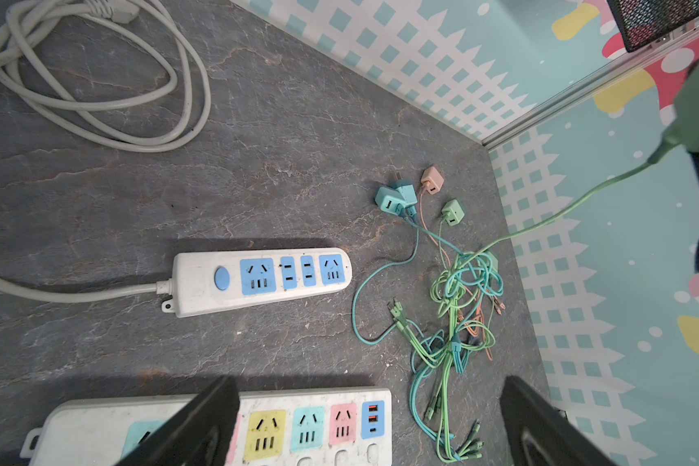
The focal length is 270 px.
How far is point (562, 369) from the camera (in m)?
0.705
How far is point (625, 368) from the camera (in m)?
0.616
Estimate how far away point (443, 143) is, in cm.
67.5
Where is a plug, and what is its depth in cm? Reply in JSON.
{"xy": [431, 179], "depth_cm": 55.1}
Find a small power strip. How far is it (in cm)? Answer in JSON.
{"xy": [219, 281], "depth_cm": 25.6}
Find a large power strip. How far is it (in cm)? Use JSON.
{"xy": [311, 440], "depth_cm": 27.0}
